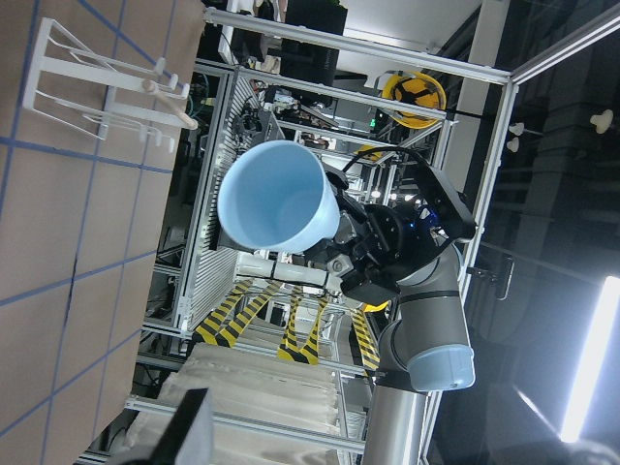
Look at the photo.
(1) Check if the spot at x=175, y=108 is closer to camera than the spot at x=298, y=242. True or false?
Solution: false
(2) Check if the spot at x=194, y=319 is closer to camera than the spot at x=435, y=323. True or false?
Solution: false
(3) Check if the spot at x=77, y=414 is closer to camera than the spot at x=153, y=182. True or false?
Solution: true
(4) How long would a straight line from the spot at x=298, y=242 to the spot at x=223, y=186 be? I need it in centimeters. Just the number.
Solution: 7.4
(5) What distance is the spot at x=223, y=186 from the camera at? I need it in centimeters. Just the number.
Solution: 35.3
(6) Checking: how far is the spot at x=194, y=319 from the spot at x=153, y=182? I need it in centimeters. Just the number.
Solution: 106.1
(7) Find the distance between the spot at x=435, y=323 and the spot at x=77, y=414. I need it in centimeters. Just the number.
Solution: 92.6
